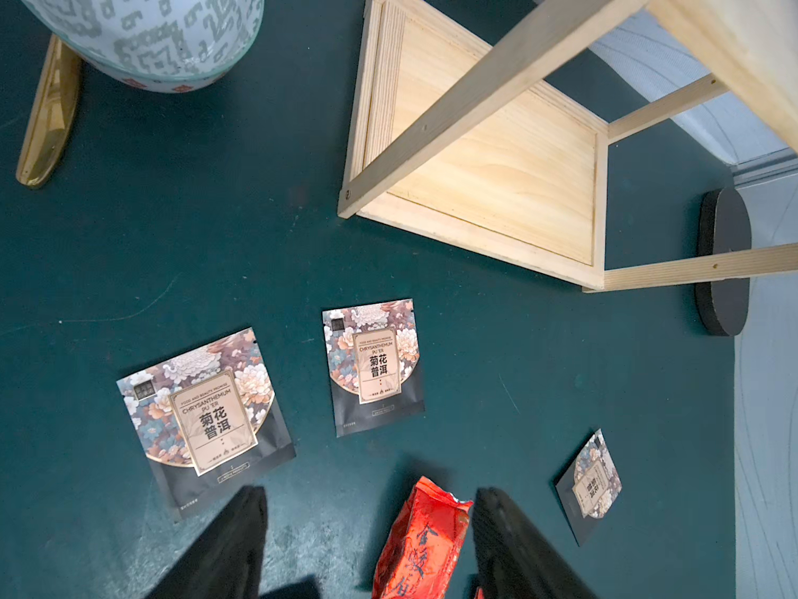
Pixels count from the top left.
[request] Would you say the red sachet @ (417, 559) is left or right of the gripper?
[reply] right
[request] Estimate the sideways and vertical offset of the patterned round bowl @ (160, 45) from the gripper's line of sight.
[reply] left: 0.096 meters, up: 0.114 meters
[request] Need the vertical delta between the gripper's pointing axis and the red sachet @ (417, 559) in gripper coordinates.
[reply] down: 0.178 meters
[request] if the hand moves 0.04 meters straight ahead, does it still fall short of the red sachet @ (417, 559)
(Y/N)
[reply] Y
[request] How far must the jaws travel forward to reach the level of the patterned round bowl @ (160, 45)?
[reply] 0.134 meters
